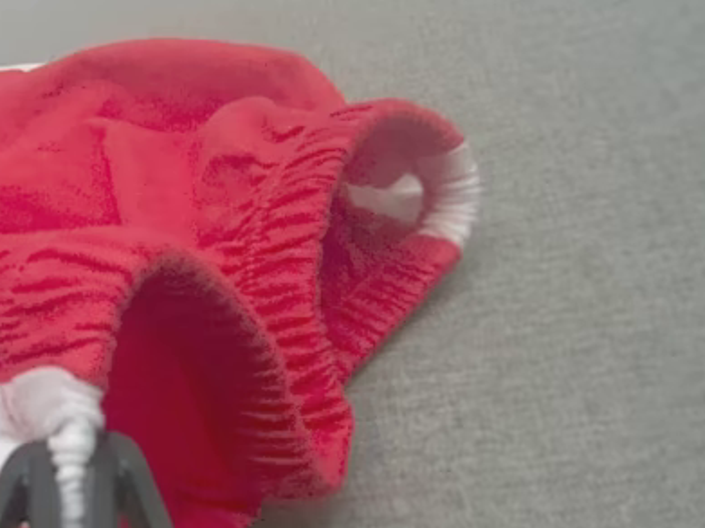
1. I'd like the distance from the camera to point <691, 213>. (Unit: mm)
approximately 219 mm
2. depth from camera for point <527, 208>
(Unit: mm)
approximately 230 mm
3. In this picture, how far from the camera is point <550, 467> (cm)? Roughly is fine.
approximately 17 cm
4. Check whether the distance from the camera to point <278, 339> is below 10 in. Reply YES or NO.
YES
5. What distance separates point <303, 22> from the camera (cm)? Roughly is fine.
approximately 35 cm
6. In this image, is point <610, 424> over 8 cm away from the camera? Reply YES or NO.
YES
